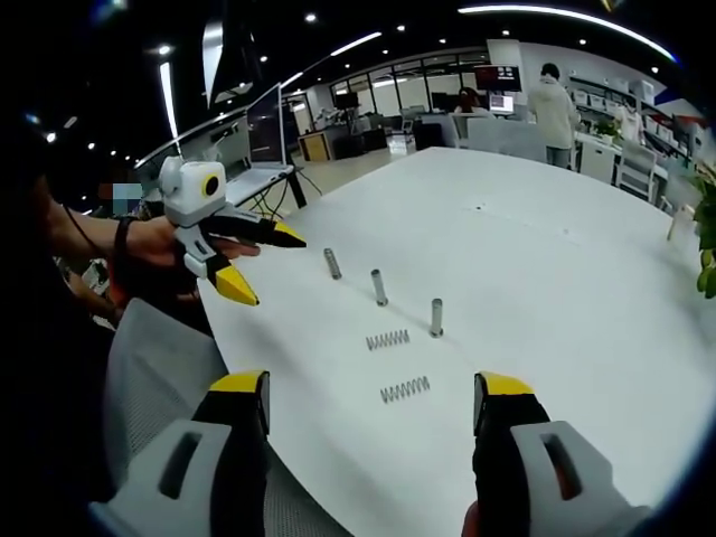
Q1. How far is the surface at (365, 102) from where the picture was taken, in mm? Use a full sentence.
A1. The camera sees the surface at (365, 102) at a depth of 4883 mm.

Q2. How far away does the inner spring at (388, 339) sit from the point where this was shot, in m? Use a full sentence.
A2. From where the picture was taken, the inner spring at (388, 339) is about 0.290 m away.

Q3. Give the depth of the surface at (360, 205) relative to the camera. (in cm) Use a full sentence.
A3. The surface at (360, 205) lies at roughly 63.0 cm from the camera.

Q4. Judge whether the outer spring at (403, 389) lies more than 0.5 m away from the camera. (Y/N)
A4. N

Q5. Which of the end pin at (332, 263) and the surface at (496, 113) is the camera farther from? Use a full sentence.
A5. Of the two, the end pin at (332, 263) and the surface at (496, 113), the farther is the surface at (496, 113).

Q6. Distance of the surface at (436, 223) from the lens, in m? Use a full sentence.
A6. The camera is separated from the surface at (436, 223) by 0.478 m.

